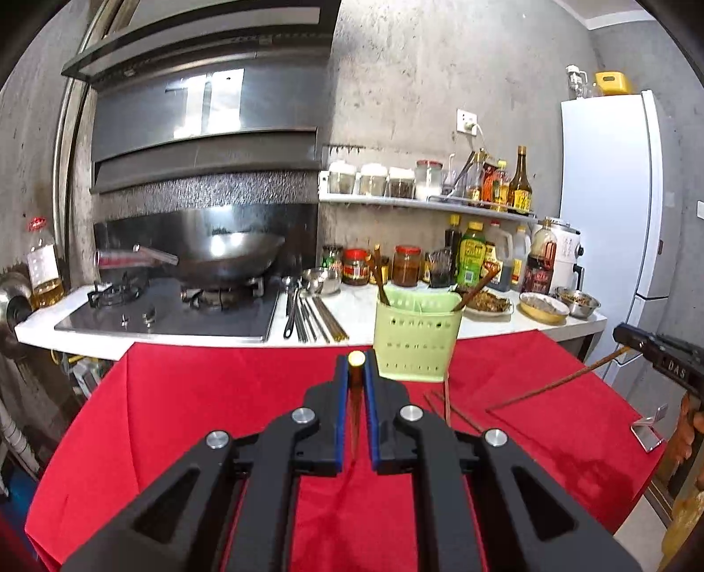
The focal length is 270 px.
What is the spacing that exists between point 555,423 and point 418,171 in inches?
30.33

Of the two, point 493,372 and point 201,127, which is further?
point 201,127

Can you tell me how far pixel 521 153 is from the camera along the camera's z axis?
2.599 feet

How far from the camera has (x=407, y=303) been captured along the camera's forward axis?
0.482 m

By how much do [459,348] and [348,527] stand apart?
1.403 ft

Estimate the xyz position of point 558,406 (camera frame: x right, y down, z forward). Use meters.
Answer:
(0.362, 0.207, 0.342)

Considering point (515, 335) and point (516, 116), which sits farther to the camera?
point (516, 116)

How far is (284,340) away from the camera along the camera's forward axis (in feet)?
1.804

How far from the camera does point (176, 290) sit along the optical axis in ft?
2.419

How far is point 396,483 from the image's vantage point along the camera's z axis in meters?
0.249

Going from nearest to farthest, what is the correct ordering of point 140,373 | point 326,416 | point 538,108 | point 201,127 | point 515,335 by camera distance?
point 326,416 < point 140,373 < point 515,335 < point 201,127 < point 538,108

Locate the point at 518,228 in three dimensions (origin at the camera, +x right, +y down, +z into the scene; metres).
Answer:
(0.656, -0.232, 0.922)

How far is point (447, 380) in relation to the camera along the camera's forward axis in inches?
17.05

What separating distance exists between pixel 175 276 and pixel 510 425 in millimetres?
727

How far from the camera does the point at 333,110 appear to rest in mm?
765

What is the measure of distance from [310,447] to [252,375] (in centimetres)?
40.2

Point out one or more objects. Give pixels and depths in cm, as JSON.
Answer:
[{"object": "green holder", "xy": [415, 339], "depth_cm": 41.5}, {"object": "red cloth", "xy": [198, 396], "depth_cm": 35.1}]

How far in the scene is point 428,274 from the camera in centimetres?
95.7
